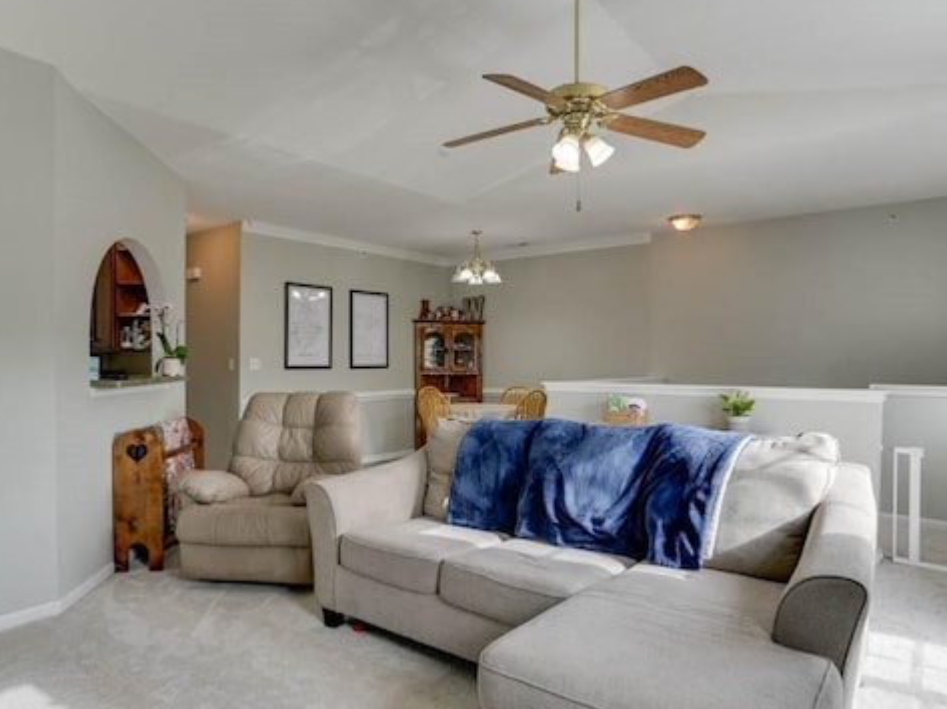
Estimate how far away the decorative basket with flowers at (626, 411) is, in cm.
475.2
